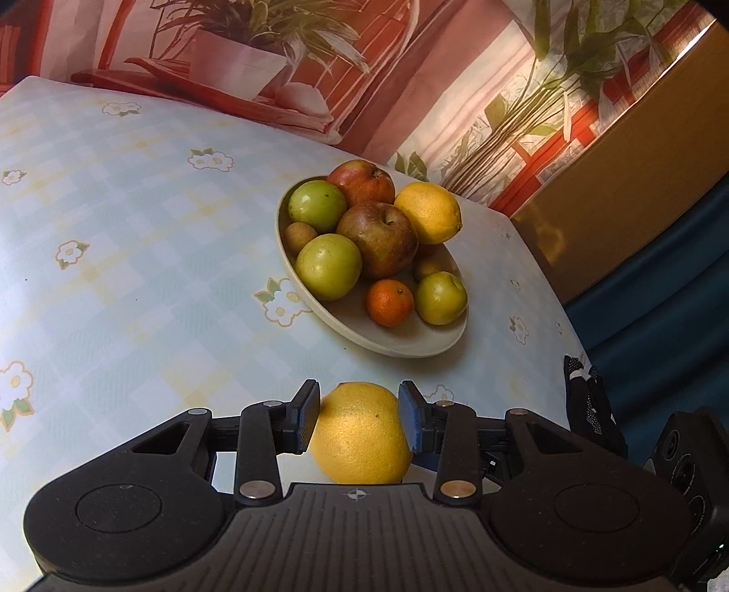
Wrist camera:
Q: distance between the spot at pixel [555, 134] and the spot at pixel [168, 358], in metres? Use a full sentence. The direct distance between the spot at pixel [555, 134] and the spot at pixel [168, 358] works out to 0.779 m.
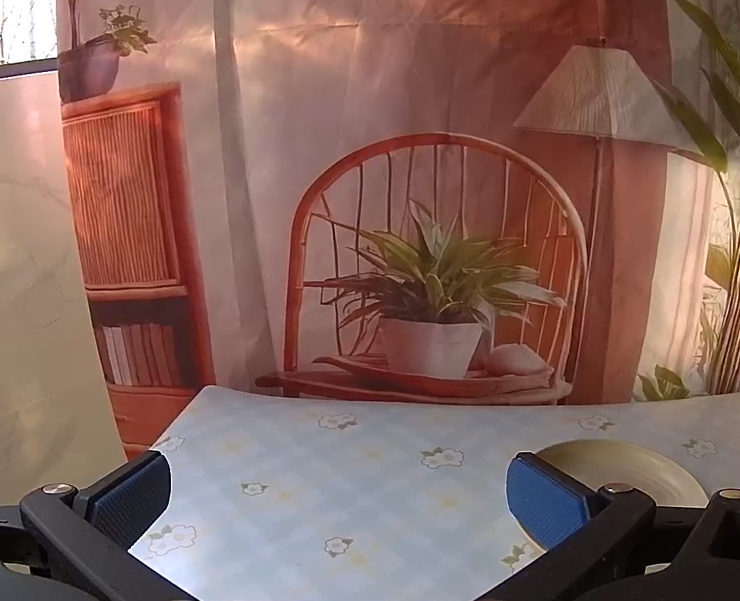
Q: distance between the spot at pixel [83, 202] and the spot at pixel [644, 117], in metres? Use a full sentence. The direct distance between the spot at pixel [83, 202] and the spot at pixel [644, 117] works out to 0.800 m.
